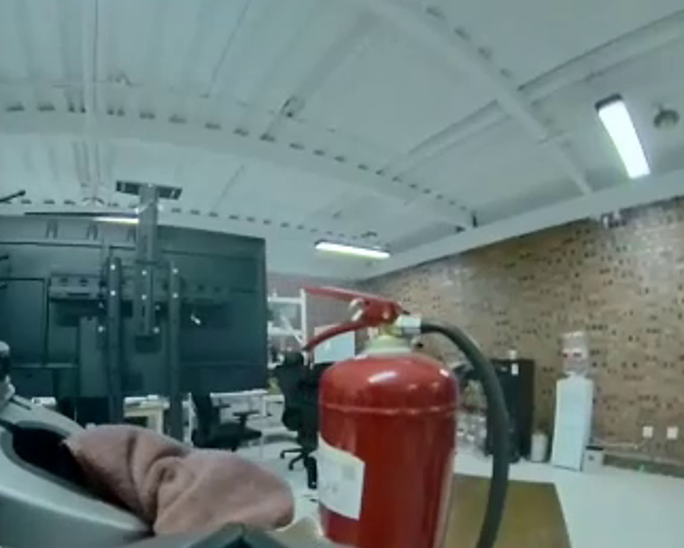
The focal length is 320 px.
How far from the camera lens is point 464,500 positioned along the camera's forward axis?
773mm

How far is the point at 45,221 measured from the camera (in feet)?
2.929

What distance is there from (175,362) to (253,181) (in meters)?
2.675

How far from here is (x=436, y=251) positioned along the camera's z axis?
4.734m

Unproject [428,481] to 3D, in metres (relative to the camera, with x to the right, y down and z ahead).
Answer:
(0.080, 0.161, 0.233)

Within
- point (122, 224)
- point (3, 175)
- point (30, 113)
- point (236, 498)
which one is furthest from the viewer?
point (3, 175)

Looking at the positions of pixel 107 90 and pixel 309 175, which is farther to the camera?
pixel 309 175

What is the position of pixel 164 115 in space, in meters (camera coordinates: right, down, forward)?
(-1.222, -1.258, 2.137)

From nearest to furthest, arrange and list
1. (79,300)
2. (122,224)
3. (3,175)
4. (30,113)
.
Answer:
(79,300), (122,224), (30,113), (3,175)

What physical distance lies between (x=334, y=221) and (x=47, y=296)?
12.745 feet

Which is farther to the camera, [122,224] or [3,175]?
[3,175]

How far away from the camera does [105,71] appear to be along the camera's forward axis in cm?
158.6

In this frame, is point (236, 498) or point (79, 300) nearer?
point (236, 498)

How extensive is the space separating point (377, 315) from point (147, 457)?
230 millimetres

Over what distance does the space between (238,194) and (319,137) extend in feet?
3.961

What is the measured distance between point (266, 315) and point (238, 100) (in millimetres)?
1701

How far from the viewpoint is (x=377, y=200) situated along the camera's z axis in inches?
156.85

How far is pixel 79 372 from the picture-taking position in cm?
80.4

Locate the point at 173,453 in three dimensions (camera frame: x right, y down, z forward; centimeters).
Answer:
(-8.6, 9.4, 13.5)

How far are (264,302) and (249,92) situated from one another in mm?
1614

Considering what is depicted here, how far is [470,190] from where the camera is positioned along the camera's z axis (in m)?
3.845

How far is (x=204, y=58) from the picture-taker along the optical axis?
177.4 cm

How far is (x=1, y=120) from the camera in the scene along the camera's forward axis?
1.416 m
